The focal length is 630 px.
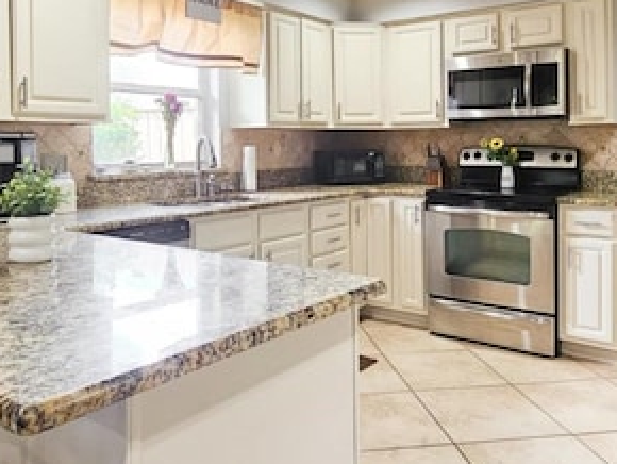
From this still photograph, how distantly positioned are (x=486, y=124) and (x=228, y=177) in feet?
6.22

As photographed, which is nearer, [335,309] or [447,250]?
[335,309]

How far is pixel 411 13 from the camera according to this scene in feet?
15.0

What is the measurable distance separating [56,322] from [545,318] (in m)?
3.28

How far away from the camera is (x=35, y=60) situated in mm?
2649

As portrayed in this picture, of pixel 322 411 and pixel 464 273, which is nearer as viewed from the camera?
pixel 322 411

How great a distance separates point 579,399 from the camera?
3177mm

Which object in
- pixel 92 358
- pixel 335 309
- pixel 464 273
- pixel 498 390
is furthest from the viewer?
pixel 464 273

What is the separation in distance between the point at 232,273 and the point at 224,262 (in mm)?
150

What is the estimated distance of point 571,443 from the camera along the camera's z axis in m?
2.69

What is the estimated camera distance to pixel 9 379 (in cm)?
80

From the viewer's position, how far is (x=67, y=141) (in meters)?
3.16

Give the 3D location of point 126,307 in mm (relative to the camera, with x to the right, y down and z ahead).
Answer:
(-347, 144, 1198)

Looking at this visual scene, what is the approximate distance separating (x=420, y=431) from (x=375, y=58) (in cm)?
286

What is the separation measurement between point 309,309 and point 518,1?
3635 millimetres

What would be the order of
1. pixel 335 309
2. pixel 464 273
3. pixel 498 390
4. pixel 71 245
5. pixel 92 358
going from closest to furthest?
pixel 92 358 → pixel 335 309 → pixel 71 245 → pixel 498 390 → pixel 464 273

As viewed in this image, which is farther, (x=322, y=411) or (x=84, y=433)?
(x=322, y=411)

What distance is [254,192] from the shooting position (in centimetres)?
419

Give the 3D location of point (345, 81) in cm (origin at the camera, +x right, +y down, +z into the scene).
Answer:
(27, -111, 462)

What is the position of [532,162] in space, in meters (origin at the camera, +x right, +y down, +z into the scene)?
(1.52, -0.47, 4.28)

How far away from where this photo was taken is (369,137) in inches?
202

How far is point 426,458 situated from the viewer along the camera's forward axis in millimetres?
2558

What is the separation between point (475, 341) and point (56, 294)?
127 inches
